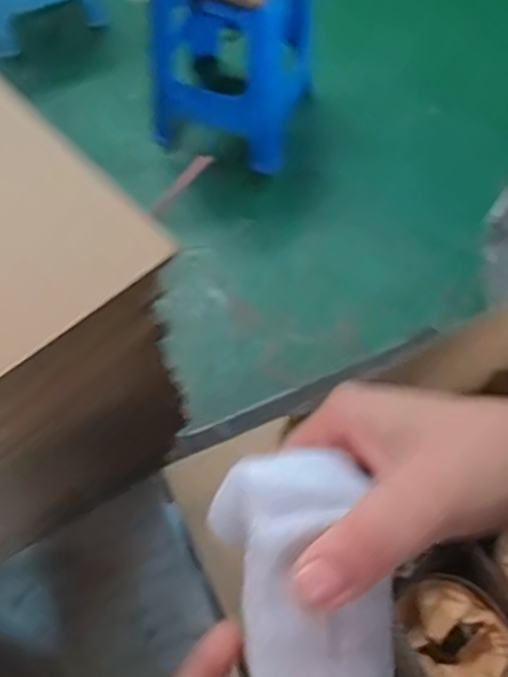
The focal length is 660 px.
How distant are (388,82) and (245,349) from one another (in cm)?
87.4

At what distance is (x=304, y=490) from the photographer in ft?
0.736

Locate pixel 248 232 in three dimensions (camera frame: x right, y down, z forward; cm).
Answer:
(-1.3, -25.3, 160.3)

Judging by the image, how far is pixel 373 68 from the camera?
1.769m

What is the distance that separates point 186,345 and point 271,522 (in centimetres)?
117.2

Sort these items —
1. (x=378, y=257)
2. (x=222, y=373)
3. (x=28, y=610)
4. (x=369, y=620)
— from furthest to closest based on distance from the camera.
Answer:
1. (x=378, y=257)
2. (x=222, y=373)
3. (x=28, y=610)
4. (x=369, y=620)

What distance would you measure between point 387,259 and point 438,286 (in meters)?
0.146

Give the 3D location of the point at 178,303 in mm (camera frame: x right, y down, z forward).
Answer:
(-160, -73, 1413)

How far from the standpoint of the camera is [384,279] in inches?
64.19

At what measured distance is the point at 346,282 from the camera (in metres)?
1.644

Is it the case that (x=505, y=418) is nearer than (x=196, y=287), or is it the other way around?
(x=505, y=418)

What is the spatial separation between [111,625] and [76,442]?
0.533 ft

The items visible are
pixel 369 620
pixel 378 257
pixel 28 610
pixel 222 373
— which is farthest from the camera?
pixel 378 257

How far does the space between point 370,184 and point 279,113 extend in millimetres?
301

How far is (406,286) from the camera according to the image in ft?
5.350

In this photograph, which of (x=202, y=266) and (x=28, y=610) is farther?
(x=202, y=266)

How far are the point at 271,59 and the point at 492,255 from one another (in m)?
0.796

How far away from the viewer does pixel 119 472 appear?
45.8 centimetres

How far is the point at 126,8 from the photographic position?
1903mm

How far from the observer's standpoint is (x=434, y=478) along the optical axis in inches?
8.96

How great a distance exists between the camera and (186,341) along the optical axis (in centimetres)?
138.1

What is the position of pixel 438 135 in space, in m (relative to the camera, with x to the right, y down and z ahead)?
(0.495, -0.542, 1.811)

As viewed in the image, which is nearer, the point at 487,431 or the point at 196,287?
the point at 487,431
